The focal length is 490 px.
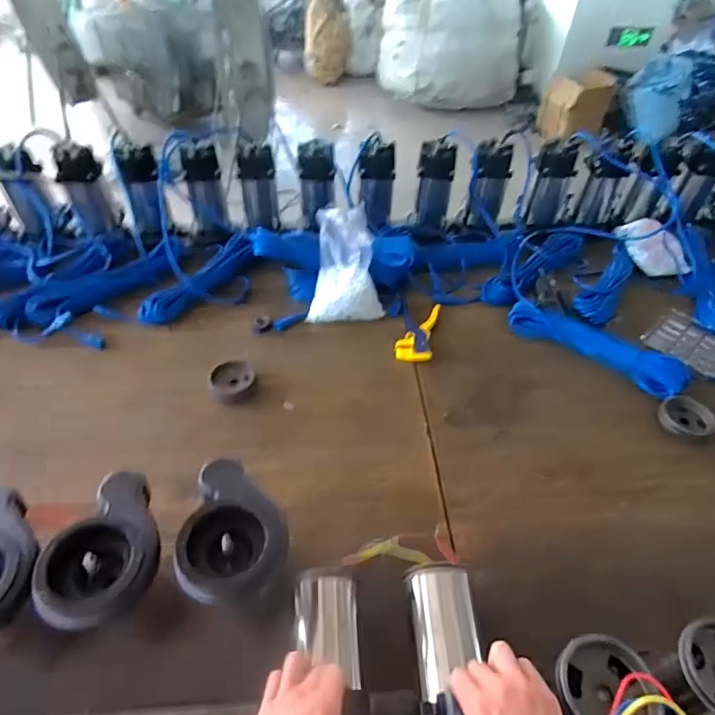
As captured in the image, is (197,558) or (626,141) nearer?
(197,558)

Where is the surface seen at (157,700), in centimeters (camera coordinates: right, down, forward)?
(-25.0, 42.7, 61.8)

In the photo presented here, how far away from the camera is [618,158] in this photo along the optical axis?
122.1cm

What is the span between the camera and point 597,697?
0.467 meters

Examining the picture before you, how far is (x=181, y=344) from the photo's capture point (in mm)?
991

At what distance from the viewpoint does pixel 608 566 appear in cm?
74.1

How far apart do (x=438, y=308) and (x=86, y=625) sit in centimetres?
84.6

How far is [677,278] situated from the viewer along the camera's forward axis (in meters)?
1.142

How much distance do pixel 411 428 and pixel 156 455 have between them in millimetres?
433

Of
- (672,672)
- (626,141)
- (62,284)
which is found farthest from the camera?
(626,141)

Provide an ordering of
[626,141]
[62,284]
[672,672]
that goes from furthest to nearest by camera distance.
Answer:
[626,141]
[62,284]
[672,672]

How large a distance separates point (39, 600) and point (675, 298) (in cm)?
129.4

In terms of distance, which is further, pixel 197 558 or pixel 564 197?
pixel 564 197

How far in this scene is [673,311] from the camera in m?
1.126

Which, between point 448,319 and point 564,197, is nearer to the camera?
point 448,319

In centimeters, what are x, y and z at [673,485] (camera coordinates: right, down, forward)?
(50.6, 20.4, 79.2)

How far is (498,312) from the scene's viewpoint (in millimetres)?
1117

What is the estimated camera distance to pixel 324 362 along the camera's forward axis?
3.283ft

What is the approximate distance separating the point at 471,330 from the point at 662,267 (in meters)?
0.491

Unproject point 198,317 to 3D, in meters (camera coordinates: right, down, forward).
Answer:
(-0.347, -0.087, 1.079)

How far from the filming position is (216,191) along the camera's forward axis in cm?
122.0

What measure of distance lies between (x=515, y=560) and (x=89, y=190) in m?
1.220

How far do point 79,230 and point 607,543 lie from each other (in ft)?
4.459
